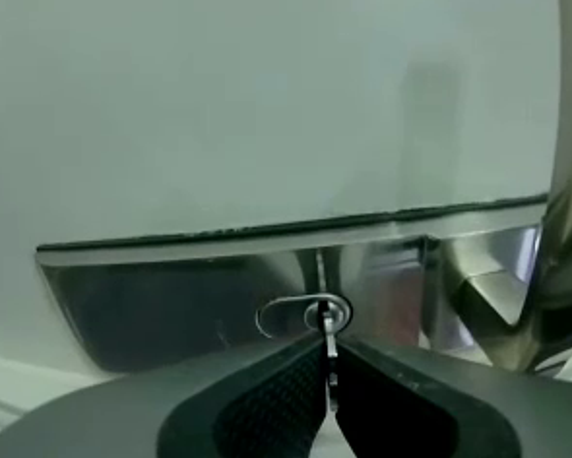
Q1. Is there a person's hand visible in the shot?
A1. No, there's no hand in view.

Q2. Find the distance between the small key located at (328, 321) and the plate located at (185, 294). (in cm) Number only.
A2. 6.1

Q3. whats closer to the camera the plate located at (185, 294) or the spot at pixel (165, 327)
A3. plate located at (185, 294)

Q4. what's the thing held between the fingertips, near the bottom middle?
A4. a key with a wire ring

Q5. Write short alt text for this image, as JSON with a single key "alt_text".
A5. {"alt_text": "Close-up from a gripper camera of dark gripper fingers in front of a shiny metal fitting on a pale surface"}

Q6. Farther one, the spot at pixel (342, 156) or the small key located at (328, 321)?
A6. small key located at (328, 321)

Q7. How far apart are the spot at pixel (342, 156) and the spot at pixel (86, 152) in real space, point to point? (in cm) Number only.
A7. 9.9

